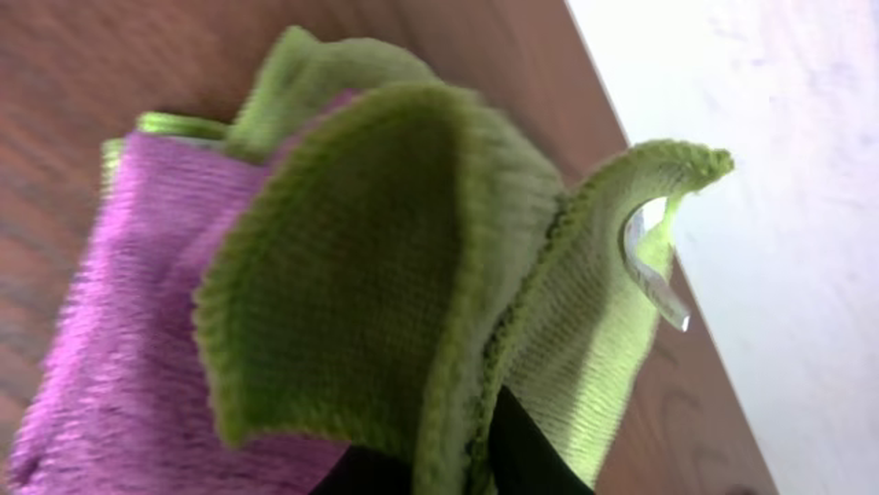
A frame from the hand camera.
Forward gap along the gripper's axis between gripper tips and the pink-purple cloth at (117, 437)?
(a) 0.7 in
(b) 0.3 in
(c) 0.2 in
a
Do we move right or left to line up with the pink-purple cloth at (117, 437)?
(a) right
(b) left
b
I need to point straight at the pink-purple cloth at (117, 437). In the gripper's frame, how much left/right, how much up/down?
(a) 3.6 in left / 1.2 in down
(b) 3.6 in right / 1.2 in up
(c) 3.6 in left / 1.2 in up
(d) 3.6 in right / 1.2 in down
a
